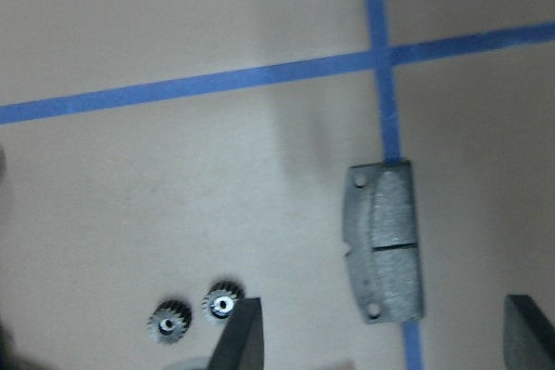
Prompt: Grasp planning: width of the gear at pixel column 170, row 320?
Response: 0.025 m wide.

